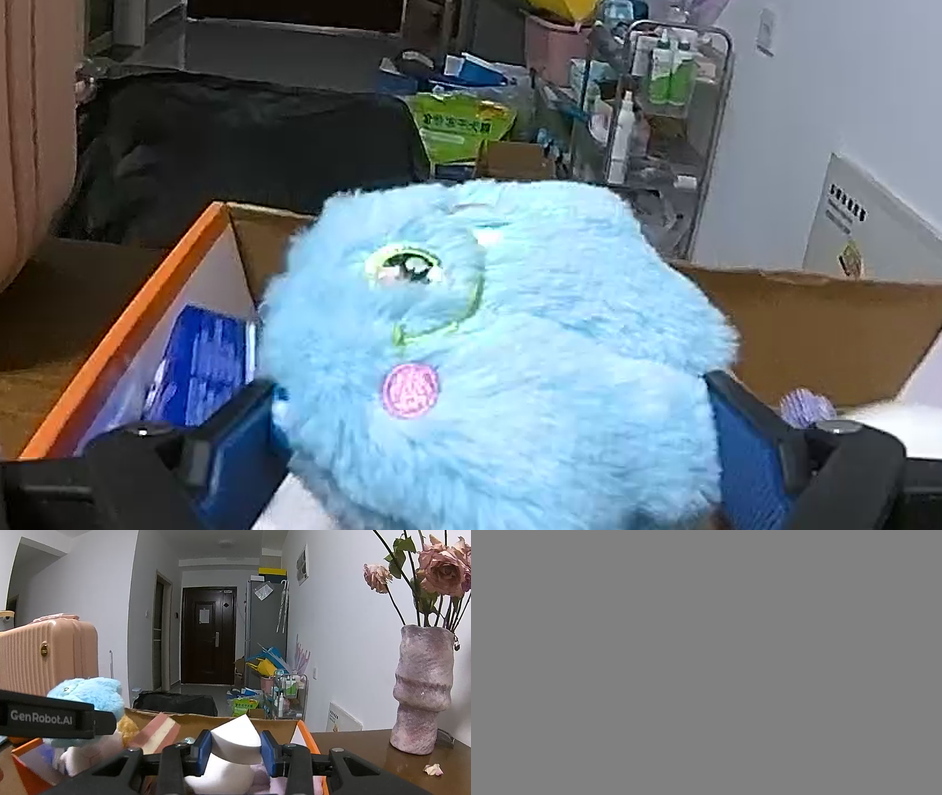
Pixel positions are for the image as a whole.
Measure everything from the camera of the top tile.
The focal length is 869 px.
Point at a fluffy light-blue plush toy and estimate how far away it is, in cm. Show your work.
Location: (493, 364)
Endpoints: (272, 407), (712, 413)
Apparent span = √((712 − 272)² + (413 − 407)²) = 440 px
Physical span ≈ 6.9 cm
Depth = focal length × physical span ÷ apparent span = 869 × 6.9 ÷ 440 = 13.6 cm
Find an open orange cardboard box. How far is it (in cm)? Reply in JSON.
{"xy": [134, 329], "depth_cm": 23.6}
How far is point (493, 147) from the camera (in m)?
2.344
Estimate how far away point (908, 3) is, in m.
1.207
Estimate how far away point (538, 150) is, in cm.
234.4
